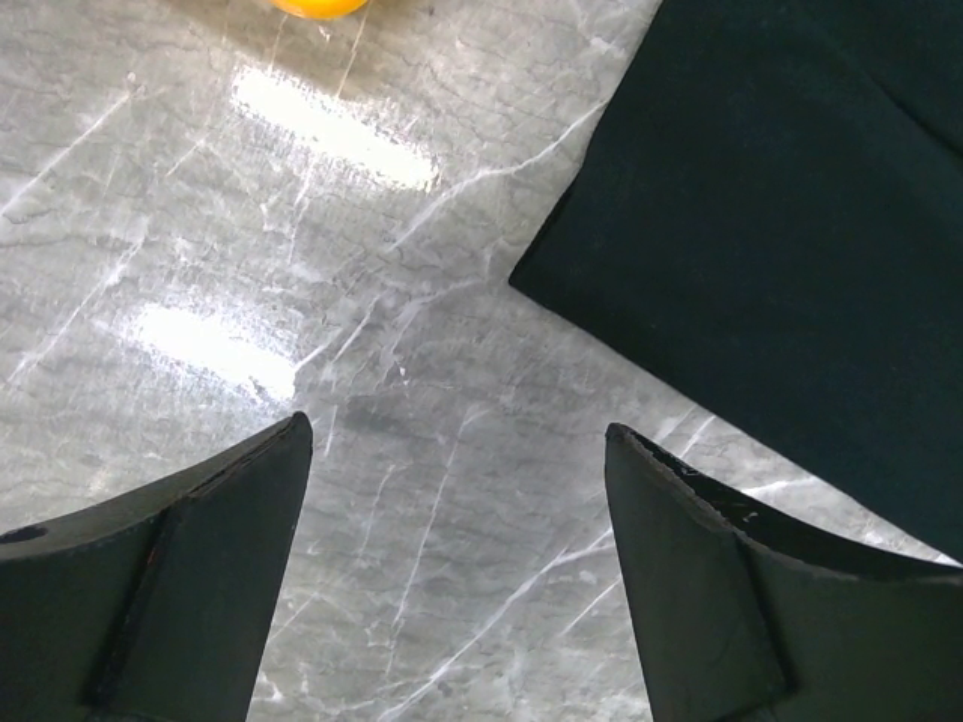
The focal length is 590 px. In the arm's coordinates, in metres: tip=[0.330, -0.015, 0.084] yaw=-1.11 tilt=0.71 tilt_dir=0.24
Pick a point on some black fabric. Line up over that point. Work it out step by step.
Black fabric: pixel (754, 233)
Where the gripper would land: (428, 375)
Gap right in the image: about 0.124 m
Gap up in the image: about 0.054 m
Image right, in the arm's axes = (cos(yaw), sin(yaw)) = (cos(-1.11), sin(-1.11)) = (0.445, -0.896)
Image up, in the arm's axes = (-sin(yaw), cos(yaw)) = (0.896, 0.445)
Move = gap right * image right + gap up * image up = 0.124 * (0.445, -0.896) + 0.054 * (0.896, 0.445) = (0.104, -0.087) m
New position = tip + move = (0.330, -0.015) + (0.104, -0.087) = (0.434, -0.102) m
Distance to move = sqrt(0.104^2 + (-0.087)^2) = 0.136 m
Lined up before moving (within 0.02 m)? 0.136 >= 0.02, so no
